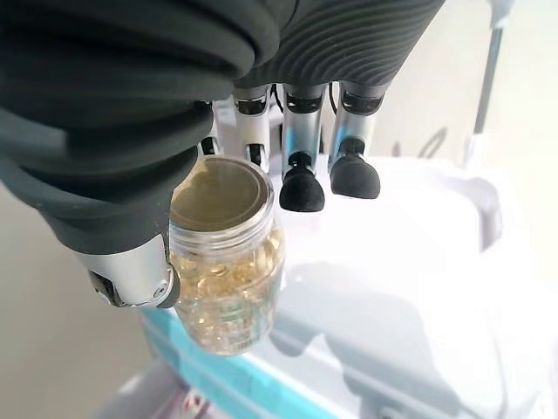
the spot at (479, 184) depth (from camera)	525 millimetres
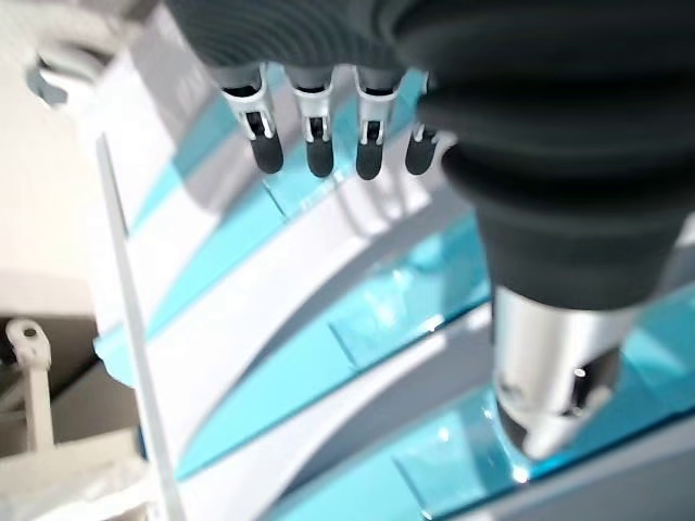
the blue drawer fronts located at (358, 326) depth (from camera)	191 millimetres
